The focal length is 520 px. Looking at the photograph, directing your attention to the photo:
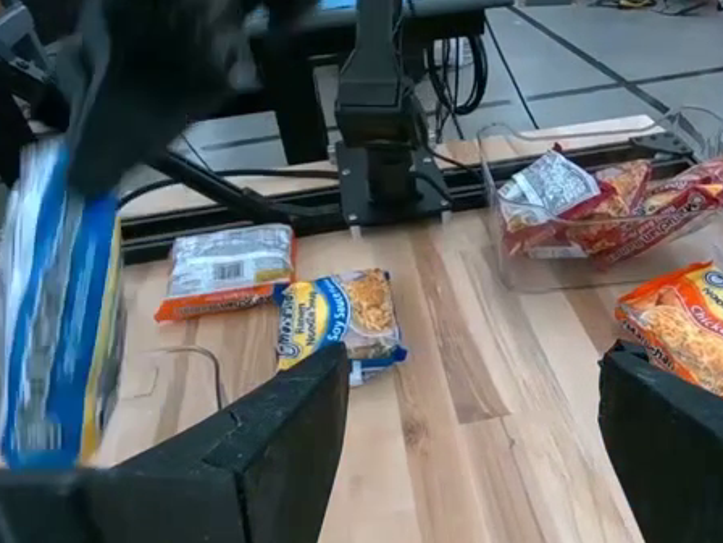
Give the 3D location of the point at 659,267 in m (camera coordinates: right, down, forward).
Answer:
(0.291, -0.004, 0.483)

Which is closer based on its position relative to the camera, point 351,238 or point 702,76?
point 351,238

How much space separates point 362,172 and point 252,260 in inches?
8.12

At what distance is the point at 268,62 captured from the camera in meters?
0.909

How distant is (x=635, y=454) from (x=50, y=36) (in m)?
4.174

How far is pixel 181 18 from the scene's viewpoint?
22.2 cm

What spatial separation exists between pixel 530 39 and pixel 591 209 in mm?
3709

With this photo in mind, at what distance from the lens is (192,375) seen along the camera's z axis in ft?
1.597

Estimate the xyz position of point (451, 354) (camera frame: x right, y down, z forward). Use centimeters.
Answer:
(7.9, 7.3, 45.3)

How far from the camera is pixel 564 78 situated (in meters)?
3.024

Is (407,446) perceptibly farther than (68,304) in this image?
Yes

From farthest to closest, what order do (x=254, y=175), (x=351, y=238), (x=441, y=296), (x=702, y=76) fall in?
(x=702, y=76) > (x=254, y=175) > (x=351, y=238) > (x=441, y=296)

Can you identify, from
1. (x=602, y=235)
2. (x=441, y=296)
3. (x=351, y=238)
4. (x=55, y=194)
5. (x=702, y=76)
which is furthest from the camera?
(x=702, y=76)

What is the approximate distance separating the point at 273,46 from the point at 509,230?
0.594 meters

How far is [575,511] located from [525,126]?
2493 mm

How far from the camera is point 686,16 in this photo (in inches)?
144.84

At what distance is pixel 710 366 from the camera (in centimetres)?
36.5

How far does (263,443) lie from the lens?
66 millimetres

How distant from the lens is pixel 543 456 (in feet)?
1.196

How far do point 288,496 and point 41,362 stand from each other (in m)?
0.175

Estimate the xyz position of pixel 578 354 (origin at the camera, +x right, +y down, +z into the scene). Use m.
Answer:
(0.185, 0.071, 0.429)

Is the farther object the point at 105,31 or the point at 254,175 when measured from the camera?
the point at 254,175

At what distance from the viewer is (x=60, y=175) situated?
0.702 feet
